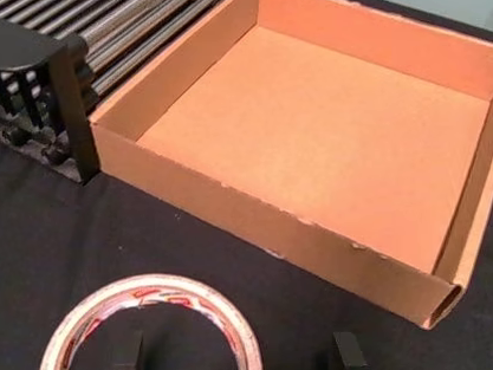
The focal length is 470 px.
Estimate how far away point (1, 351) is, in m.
0.209
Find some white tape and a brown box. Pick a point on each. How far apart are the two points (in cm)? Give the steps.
White tape: at (141, 291), depth ≈ 22.4 cm
Brown box: at (332, 131), depth ≈ 30.2 cm
Gap in the image plane ≈ 14.2 cm
Depth gap = 30.2 − 22.4 = 7.8 cm
Distance = √(gap in the image plane² + depth gap²) = √(14.2² + 7.8²) = 16.2 cm
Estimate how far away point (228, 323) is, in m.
0.213
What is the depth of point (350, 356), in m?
0.167
